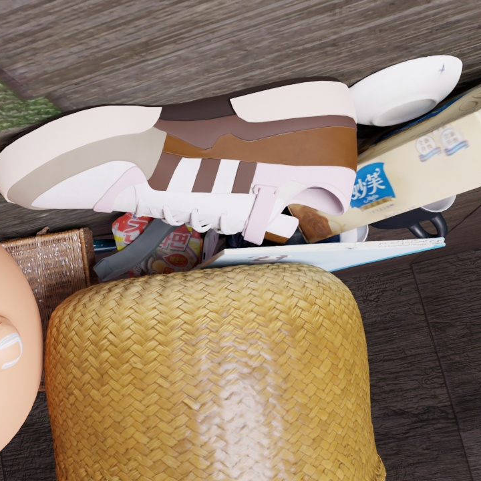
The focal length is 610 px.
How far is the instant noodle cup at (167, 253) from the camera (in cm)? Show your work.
Edges: (114, 239), (203, 239)
Physical span ≈ 11.3 cm
Span in pixels = 203 − 114 = 89 px
Depth = focal length × physical span ÷ span in pixels = 610 × 11.3 ÷ 89 = 77.4 cm
